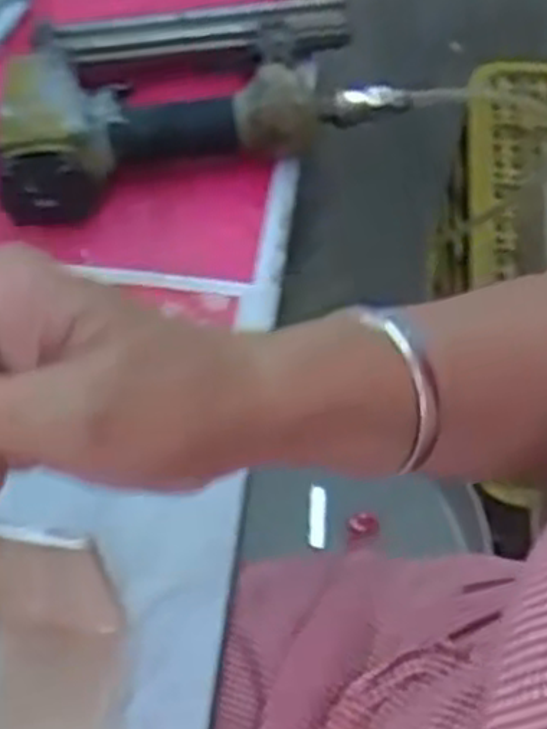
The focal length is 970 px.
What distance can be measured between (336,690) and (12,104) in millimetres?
379

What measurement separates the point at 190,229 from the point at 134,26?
0.503ft

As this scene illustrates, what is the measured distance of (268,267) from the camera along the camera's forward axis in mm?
580

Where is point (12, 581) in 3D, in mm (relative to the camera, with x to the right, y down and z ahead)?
(-119, 98, 433)

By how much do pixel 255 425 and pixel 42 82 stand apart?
377 millimetres

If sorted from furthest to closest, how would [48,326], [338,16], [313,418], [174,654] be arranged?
[338,16], [174,654], [313,418], [48,326]

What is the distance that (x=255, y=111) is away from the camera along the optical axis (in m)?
0.586

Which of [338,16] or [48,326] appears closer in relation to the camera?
[48,326]

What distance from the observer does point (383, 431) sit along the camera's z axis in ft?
1.063

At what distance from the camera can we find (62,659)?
442 millimetres

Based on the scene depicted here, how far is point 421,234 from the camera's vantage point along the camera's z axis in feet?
5.278

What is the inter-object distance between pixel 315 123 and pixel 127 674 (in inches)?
13.53

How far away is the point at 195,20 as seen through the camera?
657 mm

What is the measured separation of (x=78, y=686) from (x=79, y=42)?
0.414 m

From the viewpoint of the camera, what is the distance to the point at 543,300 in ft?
1.206

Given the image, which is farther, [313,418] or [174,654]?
[174,654]

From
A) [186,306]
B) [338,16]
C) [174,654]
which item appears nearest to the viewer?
[174,654]

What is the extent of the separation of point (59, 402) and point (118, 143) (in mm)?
368

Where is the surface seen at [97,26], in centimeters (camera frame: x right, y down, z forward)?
(-11.9, -22.7, 65.0)

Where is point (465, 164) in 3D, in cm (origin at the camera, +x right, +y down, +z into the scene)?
(24.7, -26.0, 129.4)

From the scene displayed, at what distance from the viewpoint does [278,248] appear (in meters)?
0.590

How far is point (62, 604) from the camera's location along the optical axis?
17.32 inches
